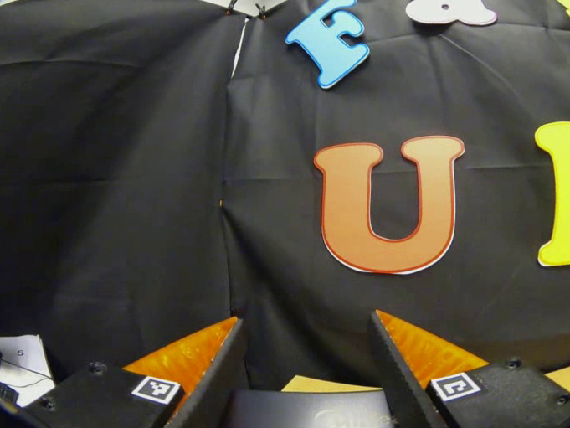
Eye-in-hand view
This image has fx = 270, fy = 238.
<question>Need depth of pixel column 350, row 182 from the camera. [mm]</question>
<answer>About 521 mm.</answer>
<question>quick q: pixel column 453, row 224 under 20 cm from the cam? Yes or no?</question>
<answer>No.</answer>
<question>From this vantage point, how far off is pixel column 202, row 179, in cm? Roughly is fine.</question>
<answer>About 68 cm from the camera.</answer>
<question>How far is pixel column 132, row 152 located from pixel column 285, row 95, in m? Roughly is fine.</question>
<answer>Straight line: 0.43 m.</answer>
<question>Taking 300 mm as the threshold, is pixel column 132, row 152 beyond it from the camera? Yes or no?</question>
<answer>Yes.</answer>
